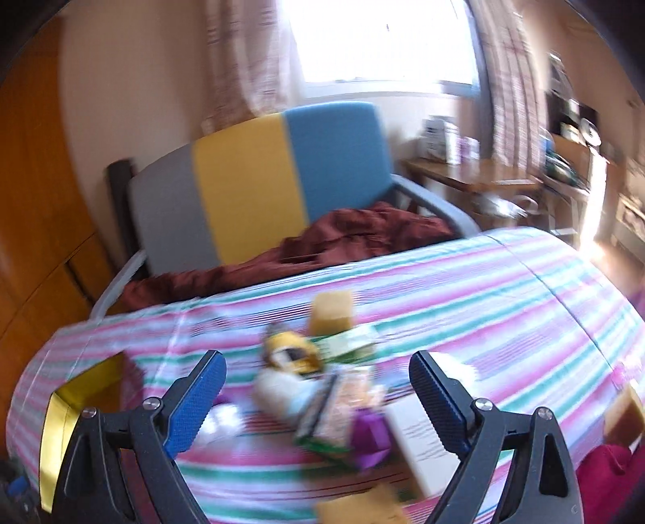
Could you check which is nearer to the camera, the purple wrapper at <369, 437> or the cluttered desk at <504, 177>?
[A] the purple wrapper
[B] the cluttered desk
A
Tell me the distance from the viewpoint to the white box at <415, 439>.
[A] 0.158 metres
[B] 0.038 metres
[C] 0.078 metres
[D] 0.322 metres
A
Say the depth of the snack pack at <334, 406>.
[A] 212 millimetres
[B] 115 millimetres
A
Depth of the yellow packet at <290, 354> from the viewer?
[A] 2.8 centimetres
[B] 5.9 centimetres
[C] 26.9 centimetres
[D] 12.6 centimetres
C
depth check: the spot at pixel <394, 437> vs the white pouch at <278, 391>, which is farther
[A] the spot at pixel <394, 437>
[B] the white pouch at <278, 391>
B
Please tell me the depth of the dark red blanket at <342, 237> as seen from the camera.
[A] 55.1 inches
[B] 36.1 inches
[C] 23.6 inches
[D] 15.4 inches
C
